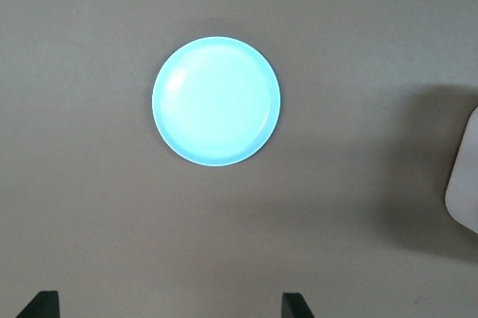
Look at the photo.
Operator: Depth to the light blue plate, please. Use centimetres.
Robot: Along the camera's viewing axis, the light blue plate is 55.2 centimeters out.
Operator: the light blue plate how wide
Use centimetres.
Robot: The width of the light blue plate is 18.5 centimeters.
